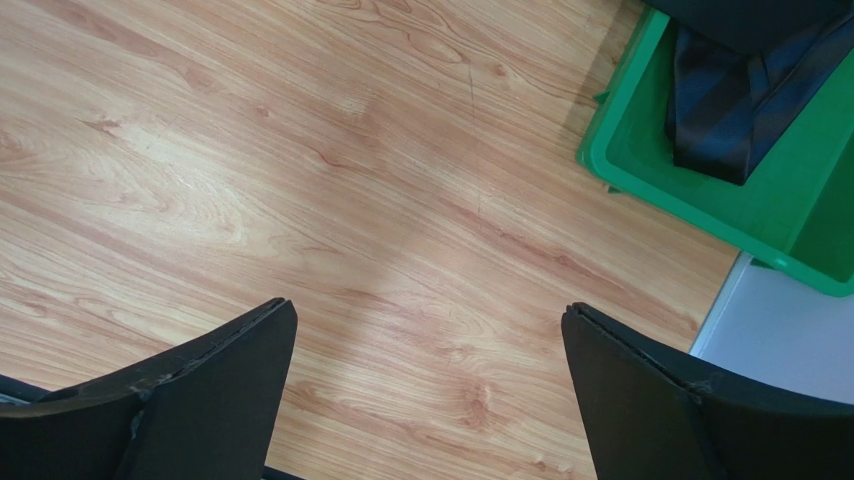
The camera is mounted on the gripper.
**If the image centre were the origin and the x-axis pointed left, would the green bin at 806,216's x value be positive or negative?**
Negative.

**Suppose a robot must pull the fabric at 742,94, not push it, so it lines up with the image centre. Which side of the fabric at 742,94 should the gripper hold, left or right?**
Left.

